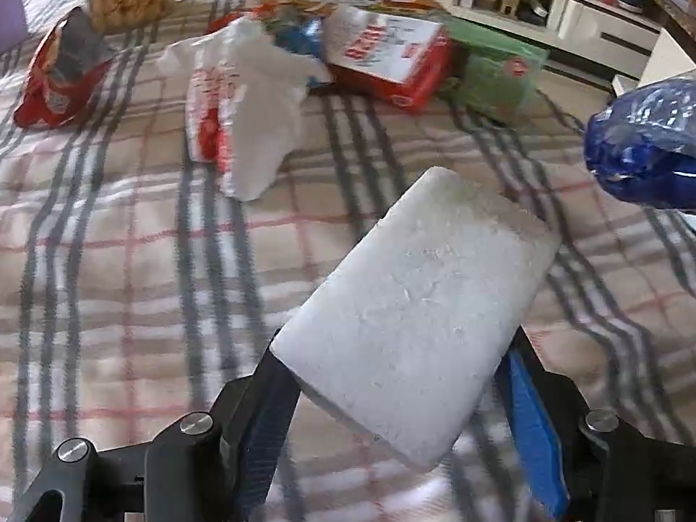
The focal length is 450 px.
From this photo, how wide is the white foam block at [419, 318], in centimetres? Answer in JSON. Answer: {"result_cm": 5}
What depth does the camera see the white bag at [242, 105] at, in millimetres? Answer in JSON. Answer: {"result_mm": 175}
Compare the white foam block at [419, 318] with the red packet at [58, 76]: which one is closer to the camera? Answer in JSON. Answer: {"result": "white foam block"}
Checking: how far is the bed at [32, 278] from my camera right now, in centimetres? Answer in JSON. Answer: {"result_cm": 14}
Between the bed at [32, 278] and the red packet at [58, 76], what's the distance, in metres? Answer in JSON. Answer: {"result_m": 0.13}
